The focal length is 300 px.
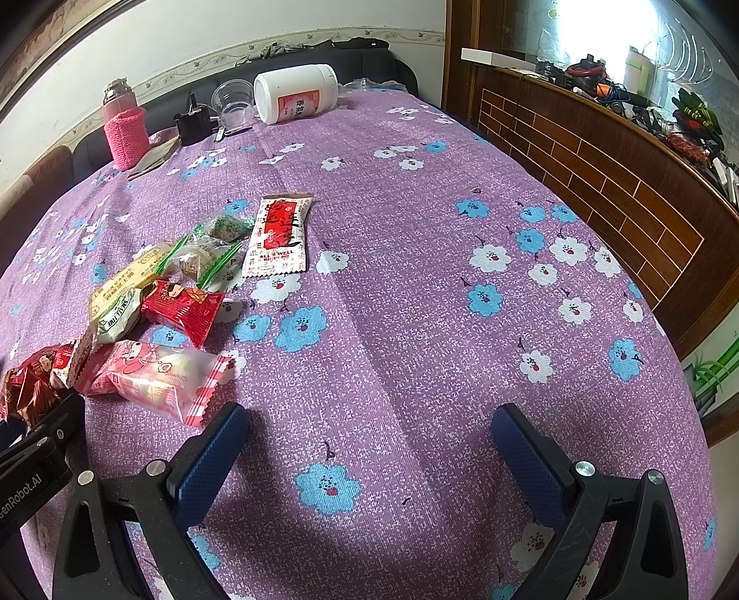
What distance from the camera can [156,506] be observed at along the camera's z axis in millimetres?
43

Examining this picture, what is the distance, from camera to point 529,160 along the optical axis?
739 mm

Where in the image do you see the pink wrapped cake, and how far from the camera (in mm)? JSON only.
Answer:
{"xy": [150, 377], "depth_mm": 96}

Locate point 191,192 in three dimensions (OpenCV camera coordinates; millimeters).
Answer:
(-170, -107, 233)

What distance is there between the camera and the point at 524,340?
0.406 ft

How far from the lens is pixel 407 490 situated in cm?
8.7

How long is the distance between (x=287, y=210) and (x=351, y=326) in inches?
3.64

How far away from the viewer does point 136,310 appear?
127 mm

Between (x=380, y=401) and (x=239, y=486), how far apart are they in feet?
0.214

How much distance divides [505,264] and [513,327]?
0.044 meters

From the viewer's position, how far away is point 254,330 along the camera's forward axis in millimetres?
132

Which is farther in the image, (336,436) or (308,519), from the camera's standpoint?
(336,436)

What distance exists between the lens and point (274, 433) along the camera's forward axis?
0.101 m

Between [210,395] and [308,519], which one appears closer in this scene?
[308,519]

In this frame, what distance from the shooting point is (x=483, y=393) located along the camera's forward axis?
0.109 metres

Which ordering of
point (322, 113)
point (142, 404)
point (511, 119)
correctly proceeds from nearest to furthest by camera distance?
point (142, 404), point (322, 113), point (511, 119)

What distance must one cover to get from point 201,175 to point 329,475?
308 mm

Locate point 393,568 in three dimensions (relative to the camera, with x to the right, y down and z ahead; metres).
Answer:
(0.008, 0.089, 0.067)
